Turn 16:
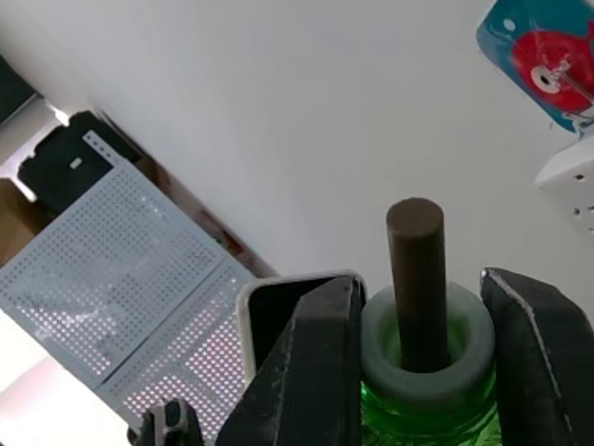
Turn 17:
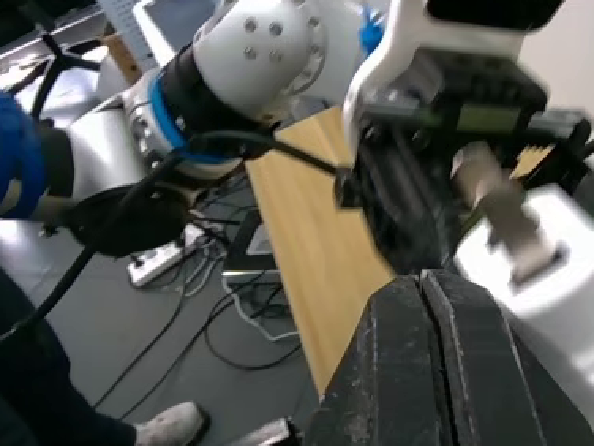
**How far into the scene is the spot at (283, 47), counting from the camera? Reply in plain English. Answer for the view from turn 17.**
Close to 28.8 cm.

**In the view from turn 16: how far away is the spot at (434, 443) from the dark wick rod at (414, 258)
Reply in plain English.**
Roughly 2.9 cm in a straight line.

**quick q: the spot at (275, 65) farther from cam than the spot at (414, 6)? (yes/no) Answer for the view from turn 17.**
yes

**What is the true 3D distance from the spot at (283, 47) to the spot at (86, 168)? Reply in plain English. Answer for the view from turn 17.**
It comes to 12.3 cm.

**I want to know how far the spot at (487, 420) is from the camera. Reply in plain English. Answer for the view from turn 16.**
Roughly 8.5 cm from the viewpoint.

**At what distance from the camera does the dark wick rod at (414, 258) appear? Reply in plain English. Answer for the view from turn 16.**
7.7 cm from the camera.

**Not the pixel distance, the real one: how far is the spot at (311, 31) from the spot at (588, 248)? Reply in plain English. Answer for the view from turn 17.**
The distance is about 22.2 cm.

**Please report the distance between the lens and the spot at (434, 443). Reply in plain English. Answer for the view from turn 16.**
Depth: 8.6 cm.

